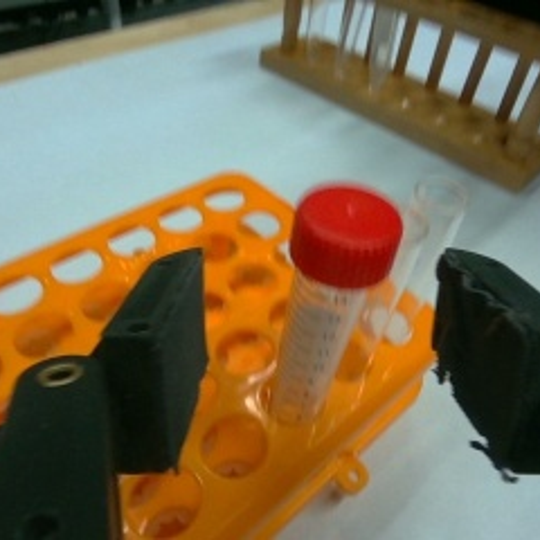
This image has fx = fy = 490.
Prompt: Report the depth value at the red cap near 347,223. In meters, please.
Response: roughly 0.089 meters

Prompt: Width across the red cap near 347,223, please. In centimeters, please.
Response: roughly 1.9 centimeters

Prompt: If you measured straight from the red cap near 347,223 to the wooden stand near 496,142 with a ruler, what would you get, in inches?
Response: roughly 11.4 inches

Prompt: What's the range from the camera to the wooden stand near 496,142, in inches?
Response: roughly 13.1 inches

